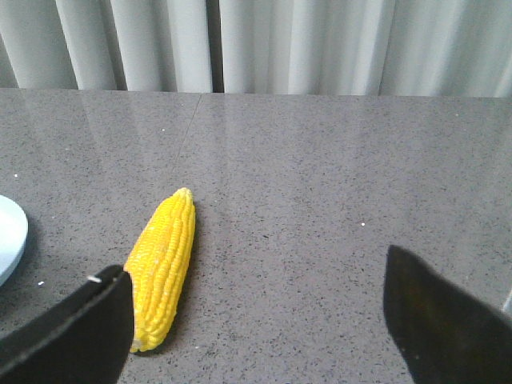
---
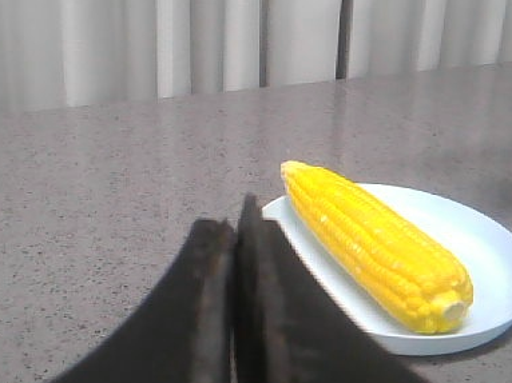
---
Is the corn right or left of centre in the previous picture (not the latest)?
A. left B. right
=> A.
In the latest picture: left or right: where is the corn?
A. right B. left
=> A.
